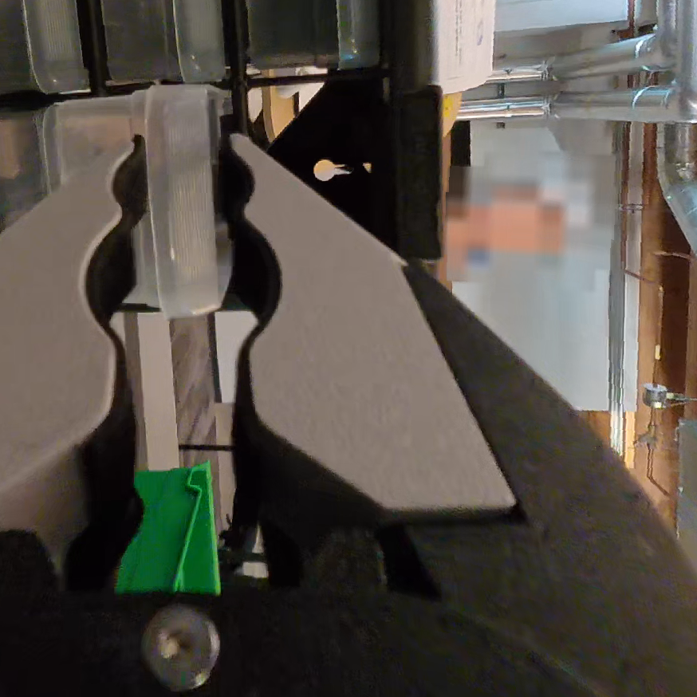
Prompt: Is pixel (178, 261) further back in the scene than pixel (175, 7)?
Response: Nope

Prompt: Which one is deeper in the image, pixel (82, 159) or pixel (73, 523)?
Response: For pixel (73, 523) versus pixel (82, 159), the deeper object is pixel (82, 159).

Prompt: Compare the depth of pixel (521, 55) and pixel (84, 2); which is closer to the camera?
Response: Of the two, pixel (521, 55) and pixel (84, 2), the one nearest the camera is pixel (84, 2).

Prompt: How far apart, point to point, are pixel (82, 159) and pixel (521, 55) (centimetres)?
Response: The direct distance between pixel (82, 159) and pixel (521, 55) works out to 489.0 centimetres.

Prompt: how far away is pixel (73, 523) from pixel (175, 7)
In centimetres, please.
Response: Measured point to point, pixel (175, 7) and pixel (73, 523) are 15.2 centimetres apart.

